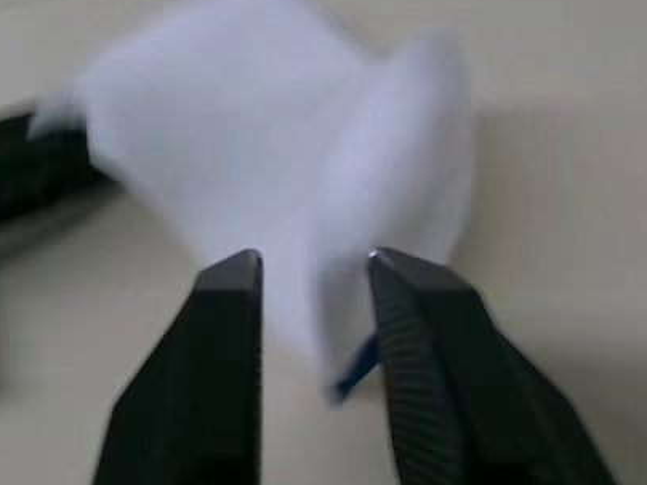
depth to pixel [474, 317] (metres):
0.075
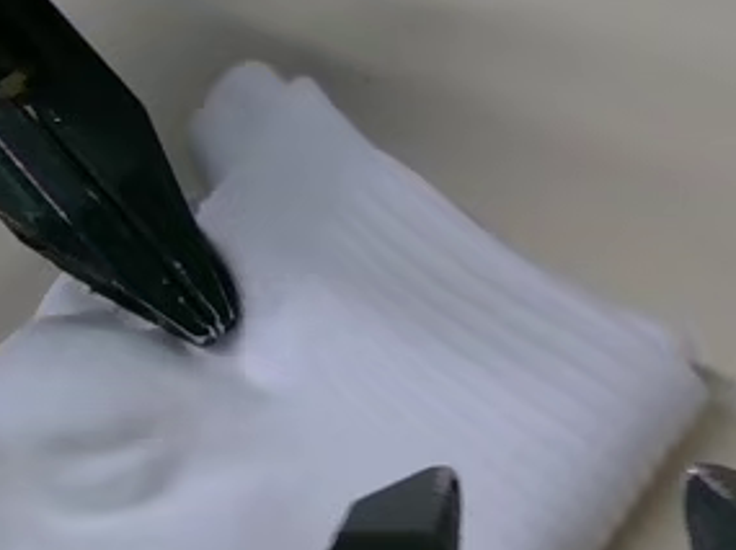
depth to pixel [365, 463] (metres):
0.160
